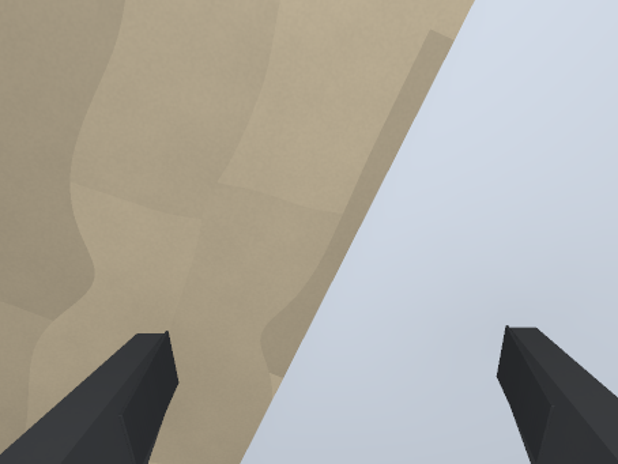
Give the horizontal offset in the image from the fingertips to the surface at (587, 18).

2.1 in right

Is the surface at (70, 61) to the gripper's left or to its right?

left

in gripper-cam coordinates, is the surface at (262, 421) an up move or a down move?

down

